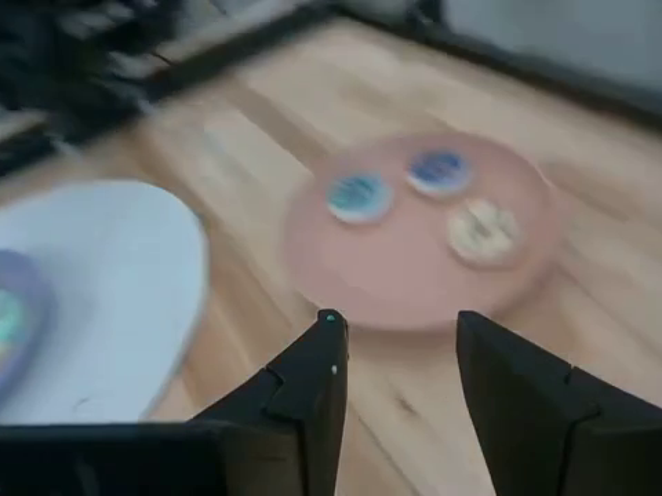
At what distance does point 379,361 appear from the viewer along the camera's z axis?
10.58 inches

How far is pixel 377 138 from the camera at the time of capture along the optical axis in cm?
43.1

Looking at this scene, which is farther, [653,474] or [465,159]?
[465,159]

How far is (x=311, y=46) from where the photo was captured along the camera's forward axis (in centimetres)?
61.8

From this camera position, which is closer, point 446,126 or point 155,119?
point 446,126

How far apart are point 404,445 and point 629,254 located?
7.42 inches

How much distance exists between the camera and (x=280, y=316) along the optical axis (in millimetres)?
311

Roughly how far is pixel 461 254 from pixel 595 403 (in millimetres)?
243

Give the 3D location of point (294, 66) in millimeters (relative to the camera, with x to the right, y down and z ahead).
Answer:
(-47, -235, 583)

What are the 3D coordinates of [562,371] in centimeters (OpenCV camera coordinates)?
(3.8, 2.0, 7.0)

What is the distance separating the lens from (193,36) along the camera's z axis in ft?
2.292

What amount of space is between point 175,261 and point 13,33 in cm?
19.9

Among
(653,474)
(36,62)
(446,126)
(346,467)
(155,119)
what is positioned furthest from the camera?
(155,119)

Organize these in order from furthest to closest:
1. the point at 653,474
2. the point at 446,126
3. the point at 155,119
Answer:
the point at 155,119
the point at 446,126
the point at 653,474

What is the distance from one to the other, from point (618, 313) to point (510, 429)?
0.224 meters

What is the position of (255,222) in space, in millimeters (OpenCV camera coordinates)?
(-63, -22, 386)

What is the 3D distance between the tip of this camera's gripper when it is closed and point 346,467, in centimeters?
15.6

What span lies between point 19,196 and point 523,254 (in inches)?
20.57

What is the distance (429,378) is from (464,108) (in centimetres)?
28.7

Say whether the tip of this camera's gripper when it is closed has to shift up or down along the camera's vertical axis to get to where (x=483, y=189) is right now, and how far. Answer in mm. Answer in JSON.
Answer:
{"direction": "up", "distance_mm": 64}

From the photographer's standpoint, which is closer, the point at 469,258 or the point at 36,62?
the point at 469,258

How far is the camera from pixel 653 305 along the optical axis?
24.8cm

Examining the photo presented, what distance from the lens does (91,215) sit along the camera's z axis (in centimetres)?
44.4

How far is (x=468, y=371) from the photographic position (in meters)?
0.095

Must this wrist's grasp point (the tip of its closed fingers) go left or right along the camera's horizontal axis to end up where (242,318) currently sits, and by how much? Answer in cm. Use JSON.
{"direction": "left", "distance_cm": 7.9}

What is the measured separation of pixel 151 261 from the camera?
0.379 metres

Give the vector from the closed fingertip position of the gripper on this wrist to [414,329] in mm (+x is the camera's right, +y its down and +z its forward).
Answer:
(32, 29, 153)
